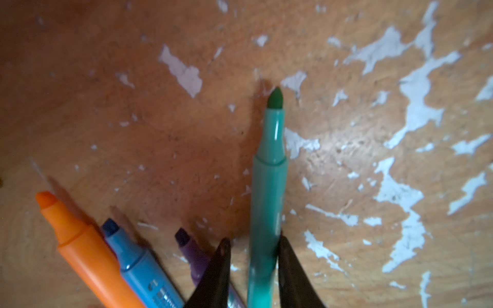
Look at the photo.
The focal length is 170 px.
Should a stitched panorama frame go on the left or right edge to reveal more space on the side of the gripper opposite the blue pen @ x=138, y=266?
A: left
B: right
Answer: B
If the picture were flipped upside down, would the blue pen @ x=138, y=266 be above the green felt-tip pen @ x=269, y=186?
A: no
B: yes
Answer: B
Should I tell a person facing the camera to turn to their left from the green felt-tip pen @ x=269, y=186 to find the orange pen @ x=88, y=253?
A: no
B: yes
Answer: A
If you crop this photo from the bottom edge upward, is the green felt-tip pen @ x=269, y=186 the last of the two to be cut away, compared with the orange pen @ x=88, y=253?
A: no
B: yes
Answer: B
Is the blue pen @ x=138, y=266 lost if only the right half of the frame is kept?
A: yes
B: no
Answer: A
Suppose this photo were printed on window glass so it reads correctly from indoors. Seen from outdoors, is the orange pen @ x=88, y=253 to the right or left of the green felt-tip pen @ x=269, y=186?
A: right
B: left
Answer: A
